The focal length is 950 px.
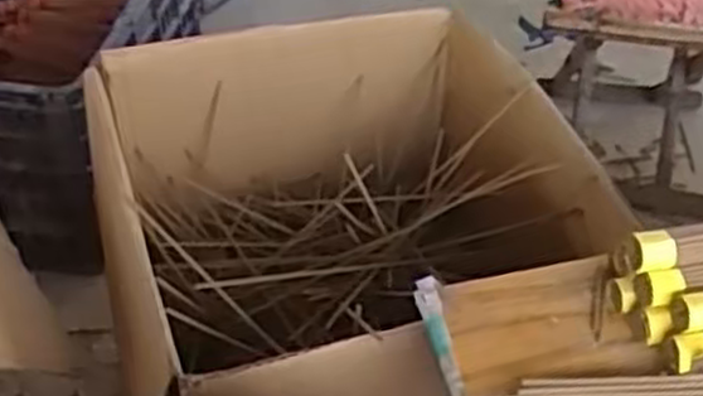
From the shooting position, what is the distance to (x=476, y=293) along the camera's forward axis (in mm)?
584

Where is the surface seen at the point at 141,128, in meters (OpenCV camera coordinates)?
(-0.203, -0.068, 0.935)

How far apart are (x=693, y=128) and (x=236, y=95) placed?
803mm

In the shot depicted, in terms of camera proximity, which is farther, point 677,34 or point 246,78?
point 677,34

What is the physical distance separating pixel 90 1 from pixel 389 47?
60.1cm

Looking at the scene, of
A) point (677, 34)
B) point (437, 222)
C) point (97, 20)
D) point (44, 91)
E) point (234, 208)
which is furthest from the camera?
point (97, 20)

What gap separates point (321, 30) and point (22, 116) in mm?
372

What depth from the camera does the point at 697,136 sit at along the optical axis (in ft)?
4.611

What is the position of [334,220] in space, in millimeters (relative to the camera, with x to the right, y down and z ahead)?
(-15, 20, 868)

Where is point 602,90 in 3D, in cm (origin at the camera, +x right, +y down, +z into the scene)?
(39.7, -17.0, 146.8)

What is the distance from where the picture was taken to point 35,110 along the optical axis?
1.059 meters

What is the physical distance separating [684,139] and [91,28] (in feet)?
2.858

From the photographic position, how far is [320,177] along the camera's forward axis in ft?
3.322

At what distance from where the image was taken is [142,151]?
0.951m

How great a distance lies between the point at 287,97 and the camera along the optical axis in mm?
955

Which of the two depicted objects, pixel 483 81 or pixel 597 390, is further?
pixel 483 81

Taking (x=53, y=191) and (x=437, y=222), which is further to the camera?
(x=53, y=191)

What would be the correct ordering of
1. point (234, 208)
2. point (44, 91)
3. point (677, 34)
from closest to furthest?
point (234, 208) → point (44, 91) → point (677, 34)

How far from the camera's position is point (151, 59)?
2.899ft

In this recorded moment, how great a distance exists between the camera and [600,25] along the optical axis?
3.785ft

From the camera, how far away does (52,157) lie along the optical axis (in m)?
1.118

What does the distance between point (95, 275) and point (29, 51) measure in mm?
359

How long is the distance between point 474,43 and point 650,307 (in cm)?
44.4
